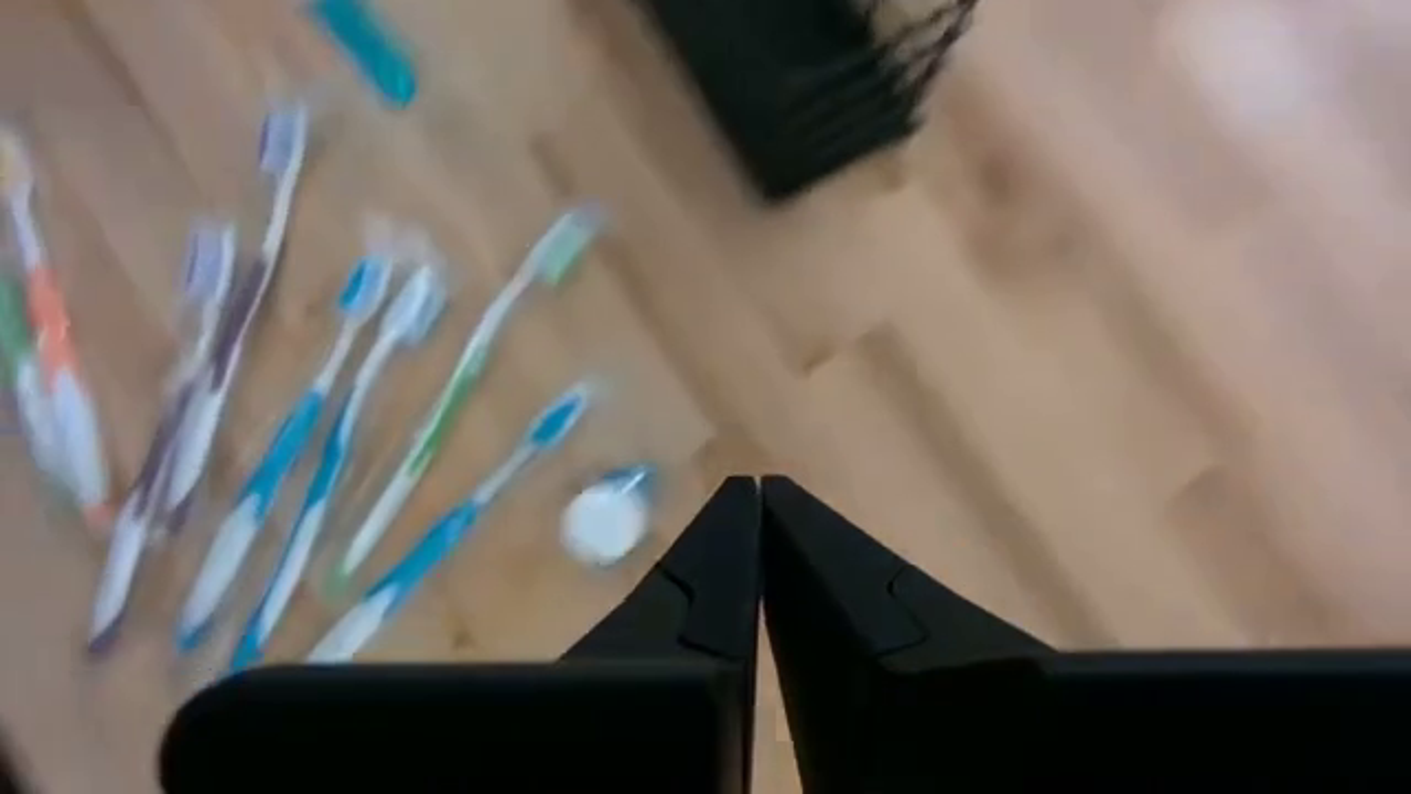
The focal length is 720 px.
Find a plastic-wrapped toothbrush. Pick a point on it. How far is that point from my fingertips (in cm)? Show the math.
Where the fingertips would meet: at (770, 512), depth ≈ 10.9 cm
Plastic-wrapped toothbrush: at (419, 305), depth ≈ 30.7 cm
Ahead = object depth - fingertip depth = 30.7 - 10.9 = 19.8 cm
Right of the fingertips ≈ -13.1 cm
Down from the fingertips ≈ -5.5 cm
Straight-line distance = √(ahead² + right² + down²) = √(19.8² + (-13.1)² + (-5.5)²) = 24.4 cm
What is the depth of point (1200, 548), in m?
0.300
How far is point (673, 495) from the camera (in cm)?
30.6
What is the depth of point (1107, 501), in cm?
30.2
